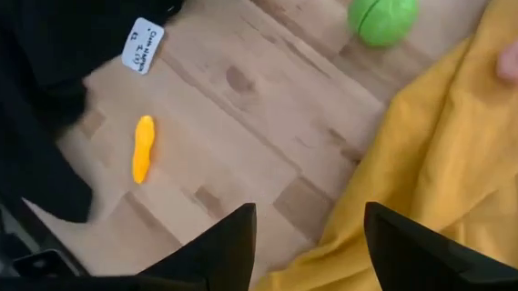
Prompt: Suppose the green ball gets nudged to the right in the picture; would it end up more centred?
Response: no

Prompt: If the green ball were nudged slightly to the right from the camera's view, would the green ball and the white tag at pixel (146,35) end up further apart or closer together?
Response: further apart

